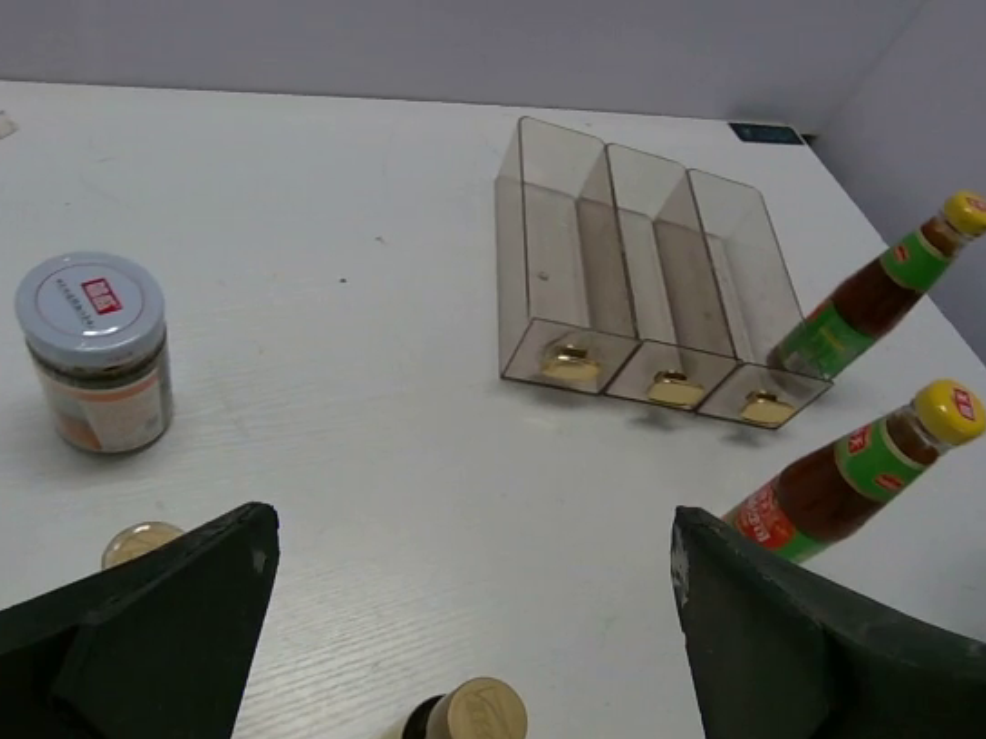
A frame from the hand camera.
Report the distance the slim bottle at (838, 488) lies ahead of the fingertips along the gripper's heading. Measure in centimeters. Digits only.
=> 14.4
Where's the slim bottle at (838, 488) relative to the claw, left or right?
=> right
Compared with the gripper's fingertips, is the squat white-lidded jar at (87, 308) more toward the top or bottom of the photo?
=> top
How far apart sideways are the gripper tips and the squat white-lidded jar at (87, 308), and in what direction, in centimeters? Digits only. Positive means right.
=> -18.2
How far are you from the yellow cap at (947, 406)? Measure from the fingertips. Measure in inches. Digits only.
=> 11.4
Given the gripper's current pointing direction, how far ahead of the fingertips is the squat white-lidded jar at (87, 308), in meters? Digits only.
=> 0.168
